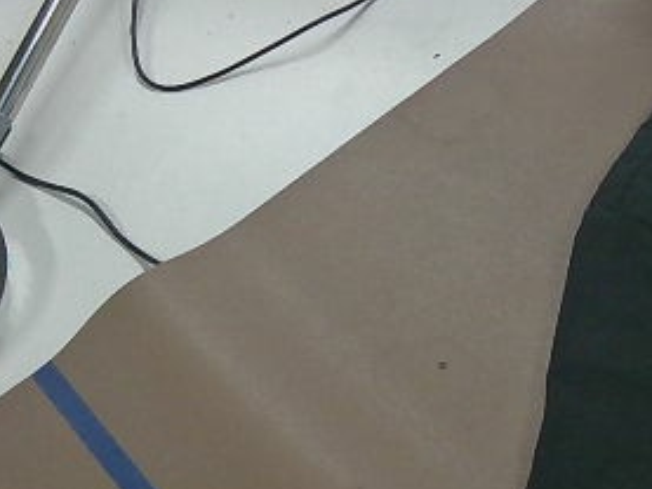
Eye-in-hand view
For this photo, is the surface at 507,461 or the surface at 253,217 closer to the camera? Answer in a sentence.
Out of the surface at 507,461 and the surface at 253,217, closest to the camera is the surface at 507,461.

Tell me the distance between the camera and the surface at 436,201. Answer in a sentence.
From the viewpoint of this photo, the surface at 436,201 is 18.9 inches away.

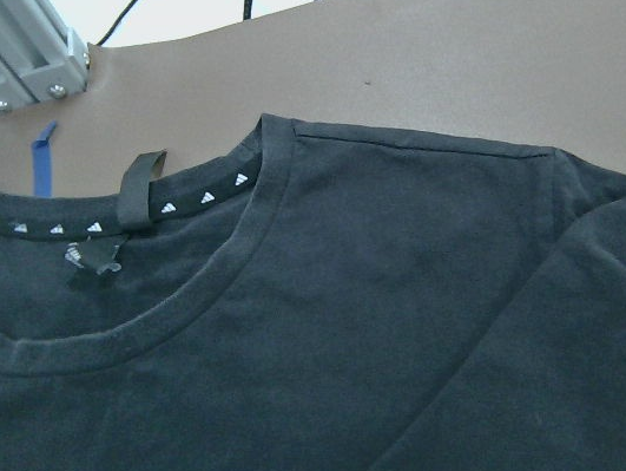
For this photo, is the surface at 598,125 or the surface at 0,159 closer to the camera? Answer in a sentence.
Out of the surface at 598,125 and the surface at 0,159, closest to the camera is the surface at 598,125.

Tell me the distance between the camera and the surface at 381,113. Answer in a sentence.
From the viewpoint of this photo, the surface at 381,113 is 11.4 inches away.

